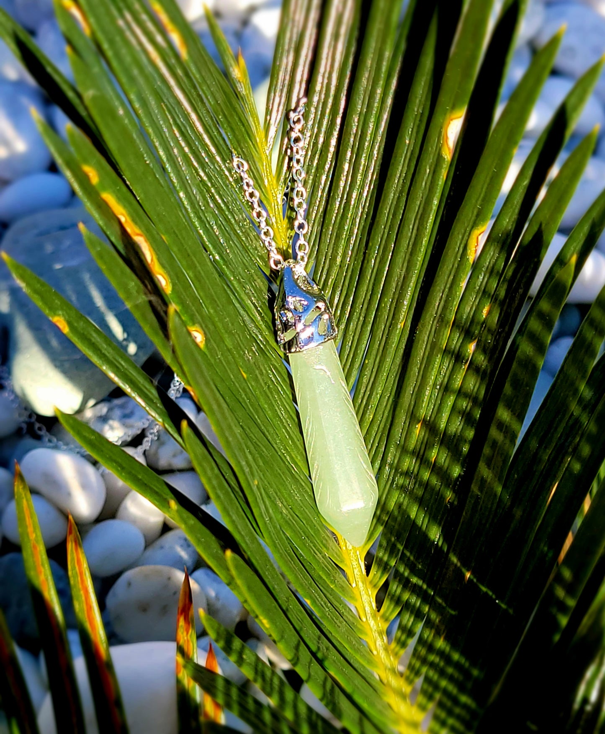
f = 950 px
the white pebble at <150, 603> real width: 2.0 cm
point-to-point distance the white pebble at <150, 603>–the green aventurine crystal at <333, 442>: 7.0 cm
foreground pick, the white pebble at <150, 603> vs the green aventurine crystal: the green aventurine crystal
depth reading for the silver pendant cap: 16.1 cm
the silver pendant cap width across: 0.9 cm
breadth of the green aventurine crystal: 1.0 cm
